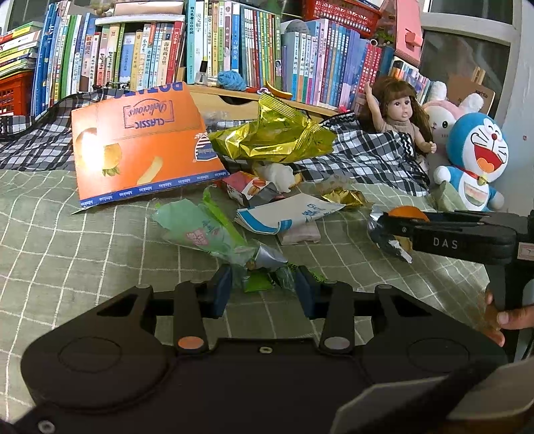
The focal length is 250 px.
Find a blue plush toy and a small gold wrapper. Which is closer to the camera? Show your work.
Blue plush toy: at (474, 157), depth ≈ 35.9 cm
Small gold wrapper: at (344, 197), depth ≈ 29.1 cm
Comparison: 29.1 < 35.9
Closer to the camera: small gold wrapper
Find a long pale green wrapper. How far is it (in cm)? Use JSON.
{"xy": [200, 230], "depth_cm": 16.7}
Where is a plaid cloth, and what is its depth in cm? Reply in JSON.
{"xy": [367, 157], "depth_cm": 49.8}
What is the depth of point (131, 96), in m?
0.176
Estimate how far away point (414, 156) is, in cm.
49.4
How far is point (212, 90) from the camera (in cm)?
47.0
